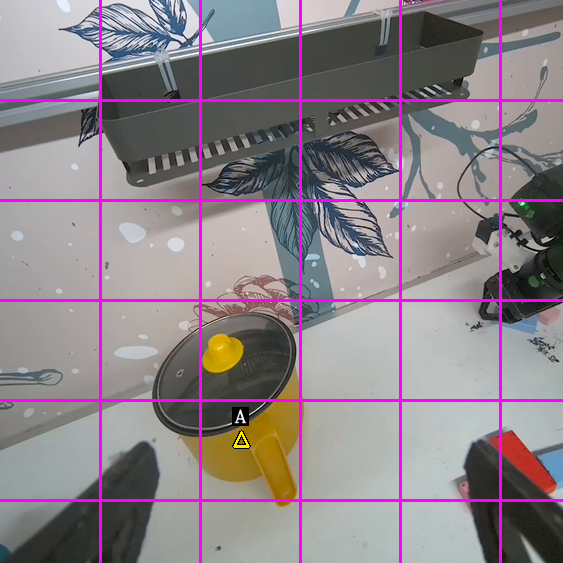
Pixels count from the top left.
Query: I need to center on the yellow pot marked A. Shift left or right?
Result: left
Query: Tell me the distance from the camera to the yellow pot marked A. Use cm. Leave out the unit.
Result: 32.2
